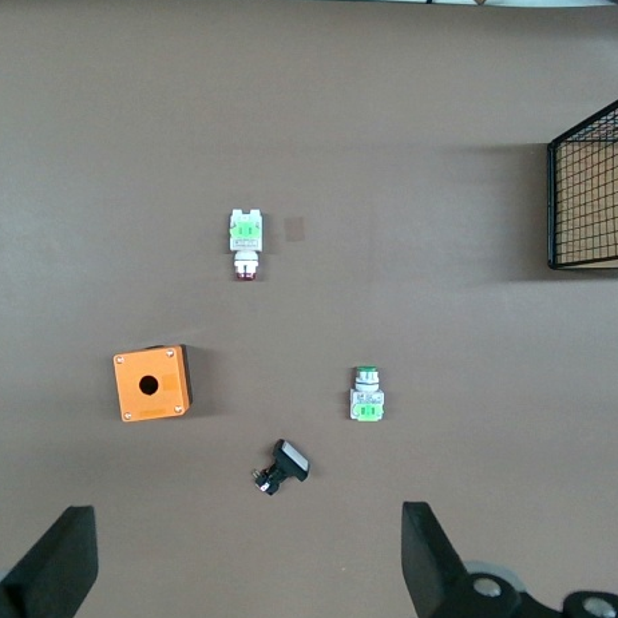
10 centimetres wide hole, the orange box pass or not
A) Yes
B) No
A
